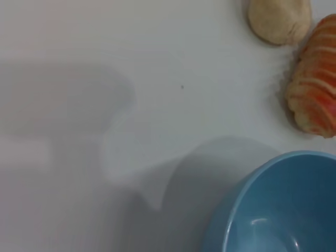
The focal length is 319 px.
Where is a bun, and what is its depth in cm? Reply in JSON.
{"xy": [278, 21], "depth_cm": 29.6}
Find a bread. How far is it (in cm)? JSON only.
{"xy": [315, 94], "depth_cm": 27.6}
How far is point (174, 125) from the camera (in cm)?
25.5
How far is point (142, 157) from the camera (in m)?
0.237
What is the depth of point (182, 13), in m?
0.292
